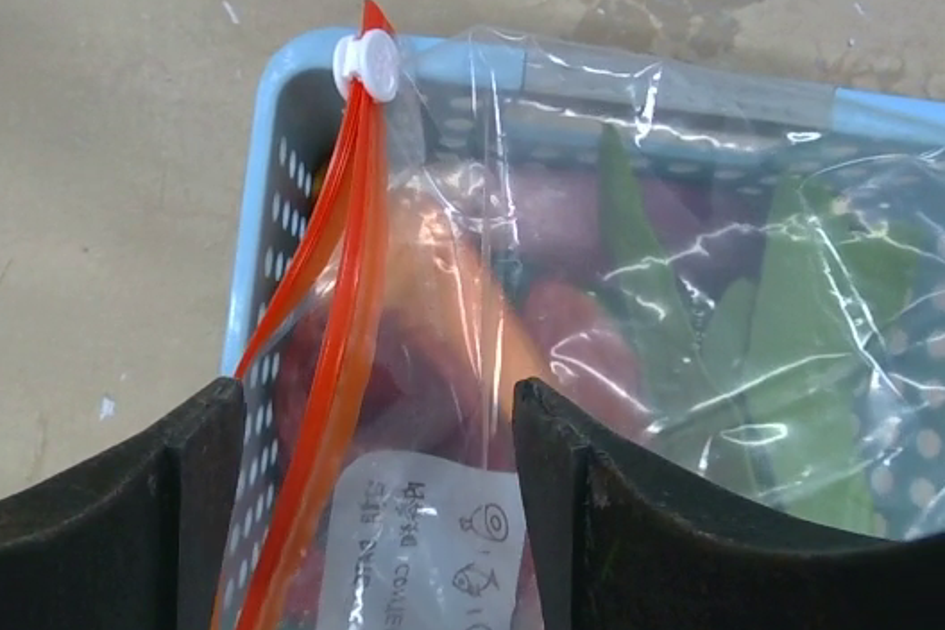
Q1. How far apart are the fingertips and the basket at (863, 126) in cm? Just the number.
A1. 14.1

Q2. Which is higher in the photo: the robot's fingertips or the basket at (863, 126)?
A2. the basket at (863, 126)

